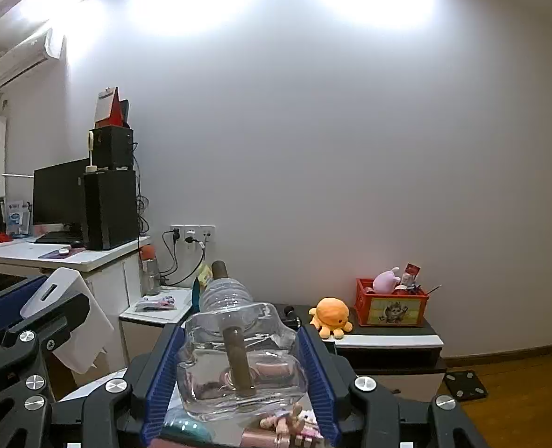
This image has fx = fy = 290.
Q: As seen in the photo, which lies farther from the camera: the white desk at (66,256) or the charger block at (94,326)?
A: white desk
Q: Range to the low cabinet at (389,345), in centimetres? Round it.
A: 104
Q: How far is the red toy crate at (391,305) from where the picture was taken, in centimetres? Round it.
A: 119
